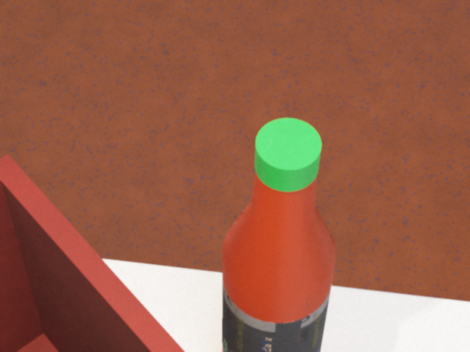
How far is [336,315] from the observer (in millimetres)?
703

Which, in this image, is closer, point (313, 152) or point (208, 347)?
point (313, 152)

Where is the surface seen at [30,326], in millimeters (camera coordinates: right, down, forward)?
(-127, 94, 673)

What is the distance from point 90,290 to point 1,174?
0.08 metres

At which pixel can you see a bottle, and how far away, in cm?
(279, 250), 53.3 cm

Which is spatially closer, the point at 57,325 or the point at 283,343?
the point at 283,343

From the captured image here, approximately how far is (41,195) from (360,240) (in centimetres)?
129.5

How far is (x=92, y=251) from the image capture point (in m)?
0.53

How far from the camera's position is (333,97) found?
198.7 cm

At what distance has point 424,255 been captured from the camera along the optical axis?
178.8cm

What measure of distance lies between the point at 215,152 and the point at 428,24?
52.0 cm

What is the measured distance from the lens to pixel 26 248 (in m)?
0.59

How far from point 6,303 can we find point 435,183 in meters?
1.33

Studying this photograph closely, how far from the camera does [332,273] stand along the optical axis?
0.56 m

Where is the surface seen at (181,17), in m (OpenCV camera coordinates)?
(-0.104, -0.308, 2.102)

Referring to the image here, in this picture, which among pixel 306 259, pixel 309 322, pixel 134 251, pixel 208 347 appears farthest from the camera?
pixel 134 251

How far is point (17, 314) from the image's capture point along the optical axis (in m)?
0.65

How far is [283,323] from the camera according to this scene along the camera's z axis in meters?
0.57
